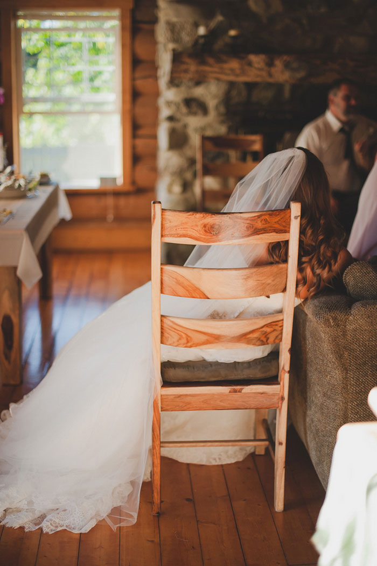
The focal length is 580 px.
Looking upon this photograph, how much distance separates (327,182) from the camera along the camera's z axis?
205cm

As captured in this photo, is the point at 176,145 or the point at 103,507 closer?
the point at 103,507

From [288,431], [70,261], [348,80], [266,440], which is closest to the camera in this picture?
[266,440]

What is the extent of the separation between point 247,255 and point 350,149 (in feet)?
8.24

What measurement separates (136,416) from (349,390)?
2.39 ft

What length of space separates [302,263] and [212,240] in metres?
0.44

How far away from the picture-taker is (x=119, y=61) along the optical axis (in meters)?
5.21

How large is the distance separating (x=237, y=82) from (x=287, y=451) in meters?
3.03

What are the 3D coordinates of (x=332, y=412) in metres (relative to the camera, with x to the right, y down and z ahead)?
(0.45, 0.41, 1.83)

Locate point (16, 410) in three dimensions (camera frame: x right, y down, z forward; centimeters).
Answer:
(-69, 51, 233)

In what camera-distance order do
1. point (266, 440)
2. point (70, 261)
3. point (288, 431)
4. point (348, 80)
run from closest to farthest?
point (266, 440)
point (288, 431)
point (348, 80)
point (70, 261)

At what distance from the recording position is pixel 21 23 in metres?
5.11

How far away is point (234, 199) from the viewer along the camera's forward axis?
2.21 meters

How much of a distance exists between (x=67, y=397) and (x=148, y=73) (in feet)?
12.6

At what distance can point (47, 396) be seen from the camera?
2.20 metres

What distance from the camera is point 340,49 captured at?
4.43 meters

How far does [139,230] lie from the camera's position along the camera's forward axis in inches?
209

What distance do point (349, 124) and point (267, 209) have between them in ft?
8.07

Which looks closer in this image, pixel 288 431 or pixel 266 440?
pixel 266 440

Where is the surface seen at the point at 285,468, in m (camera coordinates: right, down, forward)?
(0.36, 0.69, 2.16)

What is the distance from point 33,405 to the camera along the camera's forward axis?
2215 mm

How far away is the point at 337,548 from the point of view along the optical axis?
1122 mm

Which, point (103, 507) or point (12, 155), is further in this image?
point (12, 155)
